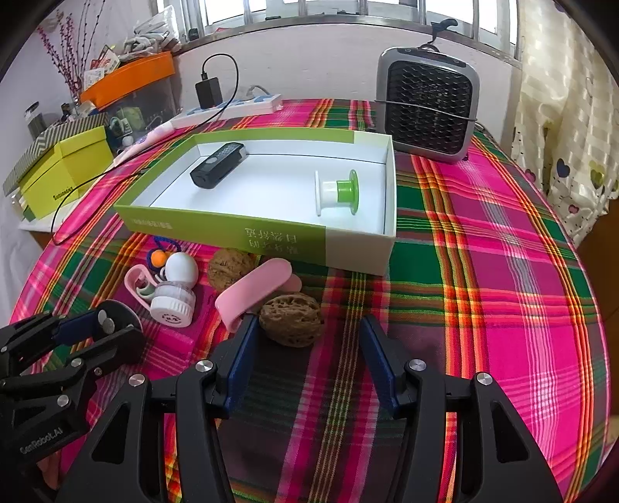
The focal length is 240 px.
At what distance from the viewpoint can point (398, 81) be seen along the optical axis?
0.599 ft

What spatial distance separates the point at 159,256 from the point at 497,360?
0.747 feet

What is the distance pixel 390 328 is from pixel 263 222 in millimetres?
92

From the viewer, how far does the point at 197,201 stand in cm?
20.8

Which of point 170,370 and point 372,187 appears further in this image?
point 372,187

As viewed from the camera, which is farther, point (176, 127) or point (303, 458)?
point (176, 127)

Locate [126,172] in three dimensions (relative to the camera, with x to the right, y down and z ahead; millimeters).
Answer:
(-308, -147, 297)

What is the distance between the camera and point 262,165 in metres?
0.237

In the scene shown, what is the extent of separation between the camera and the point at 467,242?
0.155 meters

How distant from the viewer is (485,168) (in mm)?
235

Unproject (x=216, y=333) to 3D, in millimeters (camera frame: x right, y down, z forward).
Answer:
(-53, 43, 125)

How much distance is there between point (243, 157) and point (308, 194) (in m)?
0.111

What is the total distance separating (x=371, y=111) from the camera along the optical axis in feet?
1.207

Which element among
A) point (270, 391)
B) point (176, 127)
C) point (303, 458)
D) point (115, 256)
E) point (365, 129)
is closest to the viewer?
point (303, 458)

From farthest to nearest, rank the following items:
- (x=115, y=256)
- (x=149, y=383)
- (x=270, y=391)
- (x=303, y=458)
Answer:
(x=115, y=256) → (x=270, y=391) → (x=303, y=458) → (x=149, y=383)

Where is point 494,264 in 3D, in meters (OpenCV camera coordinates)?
(0.142, 0.004, 0.141)

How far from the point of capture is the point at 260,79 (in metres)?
0.465

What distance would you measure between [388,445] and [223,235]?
0.157 metres

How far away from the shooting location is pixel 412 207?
7.27 inches

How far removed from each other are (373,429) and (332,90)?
2.020 feet

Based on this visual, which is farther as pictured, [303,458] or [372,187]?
[372,187]

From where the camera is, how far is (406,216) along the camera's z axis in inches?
6.97

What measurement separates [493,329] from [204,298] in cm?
18.7
